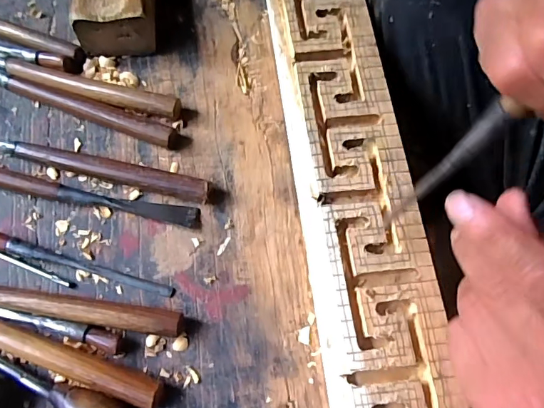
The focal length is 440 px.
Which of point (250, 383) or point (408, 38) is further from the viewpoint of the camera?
point (408, 38)

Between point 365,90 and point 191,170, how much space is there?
15.2 cm

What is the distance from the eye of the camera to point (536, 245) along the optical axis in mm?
194

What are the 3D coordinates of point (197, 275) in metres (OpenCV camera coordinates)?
(-0.055, 0.053, 0.324)

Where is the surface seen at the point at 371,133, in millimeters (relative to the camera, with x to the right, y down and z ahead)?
(76, -53, 338)

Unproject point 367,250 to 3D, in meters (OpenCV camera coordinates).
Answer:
(0.066, 0.032, 0.308)

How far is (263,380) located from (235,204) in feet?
0.427

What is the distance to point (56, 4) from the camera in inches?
16.07

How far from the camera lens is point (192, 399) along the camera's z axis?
0.297 metres

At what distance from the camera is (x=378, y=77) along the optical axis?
0.355 m

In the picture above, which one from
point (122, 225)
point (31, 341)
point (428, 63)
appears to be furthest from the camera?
point (428, 63)

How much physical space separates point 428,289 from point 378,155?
0.103 meters

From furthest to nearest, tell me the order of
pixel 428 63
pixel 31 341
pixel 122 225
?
1. pixel 428 63
2. pixel 122 225
3. pixel 31 341

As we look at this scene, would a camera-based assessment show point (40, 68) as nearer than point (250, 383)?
No

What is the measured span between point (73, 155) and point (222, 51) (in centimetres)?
16.1

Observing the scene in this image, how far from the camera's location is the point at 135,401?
27.9cm

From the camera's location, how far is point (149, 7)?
36.0cm

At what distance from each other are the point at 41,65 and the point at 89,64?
1.56 inches

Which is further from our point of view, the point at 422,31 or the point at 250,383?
the point at 422,31

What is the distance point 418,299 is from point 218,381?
146 mm

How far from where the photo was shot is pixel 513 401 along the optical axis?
20.7cm

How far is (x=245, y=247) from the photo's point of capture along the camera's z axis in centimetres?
33.3

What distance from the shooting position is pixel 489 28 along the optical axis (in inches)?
7.08
